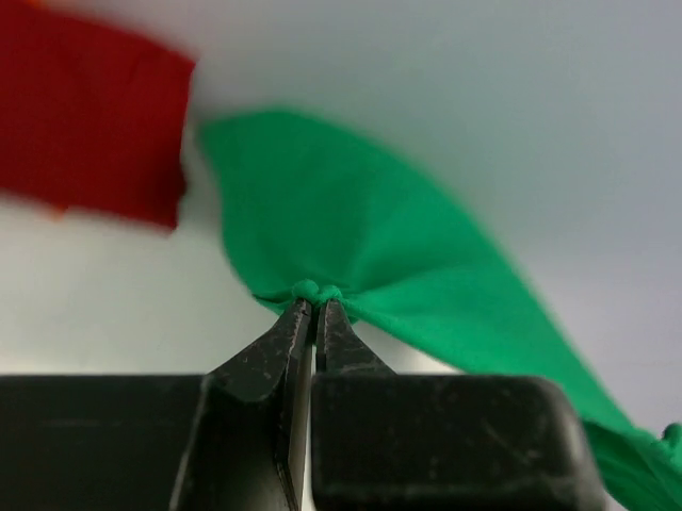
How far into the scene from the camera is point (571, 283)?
2.224 feet

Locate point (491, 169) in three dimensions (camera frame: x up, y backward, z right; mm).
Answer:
(111, -517, 197)

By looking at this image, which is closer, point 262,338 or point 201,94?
point 262,338

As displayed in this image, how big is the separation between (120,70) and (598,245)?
25.36 inches

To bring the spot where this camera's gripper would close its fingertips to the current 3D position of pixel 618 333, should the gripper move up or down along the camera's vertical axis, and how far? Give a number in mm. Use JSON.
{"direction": "down", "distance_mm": 122}

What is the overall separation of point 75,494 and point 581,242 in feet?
2.21

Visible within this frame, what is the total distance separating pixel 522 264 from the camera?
2.183ft

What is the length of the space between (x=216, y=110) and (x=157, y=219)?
6.69 inches

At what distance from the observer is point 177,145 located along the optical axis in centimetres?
49.3

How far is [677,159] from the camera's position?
440mm

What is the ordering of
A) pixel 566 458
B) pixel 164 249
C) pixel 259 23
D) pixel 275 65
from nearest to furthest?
pixel 566 458, pixel 259 23, pixel 275 65, pixel 164 249

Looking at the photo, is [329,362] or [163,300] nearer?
[329,362]

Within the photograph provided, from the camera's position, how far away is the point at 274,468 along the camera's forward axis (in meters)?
0.07

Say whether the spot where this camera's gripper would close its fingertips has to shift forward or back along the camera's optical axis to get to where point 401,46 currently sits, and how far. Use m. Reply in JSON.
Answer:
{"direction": "forward", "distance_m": 0.259}

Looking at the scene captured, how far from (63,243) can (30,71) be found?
0.16 metres

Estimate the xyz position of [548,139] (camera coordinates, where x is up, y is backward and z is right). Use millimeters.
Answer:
(133, -460, 239)

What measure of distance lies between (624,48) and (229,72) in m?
0.40

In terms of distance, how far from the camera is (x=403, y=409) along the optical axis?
0.108 feet

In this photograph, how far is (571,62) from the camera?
38.2 centimetres

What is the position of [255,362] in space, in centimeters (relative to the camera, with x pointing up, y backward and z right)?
(-2.2, -8.8, -1.6)

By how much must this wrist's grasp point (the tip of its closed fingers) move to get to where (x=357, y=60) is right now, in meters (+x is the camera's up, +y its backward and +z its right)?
(0.224, -0.283, 0.031)

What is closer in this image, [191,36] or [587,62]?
[587,62]

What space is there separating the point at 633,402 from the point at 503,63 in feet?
2.59

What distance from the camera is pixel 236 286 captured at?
0.55m

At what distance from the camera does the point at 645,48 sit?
357 millimetres

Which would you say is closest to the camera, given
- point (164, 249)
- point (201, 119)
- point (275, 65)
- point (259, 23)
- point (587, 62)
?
point (587, 62)

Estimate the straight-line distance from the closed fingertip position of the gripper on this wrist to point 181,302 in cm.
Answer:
39.1
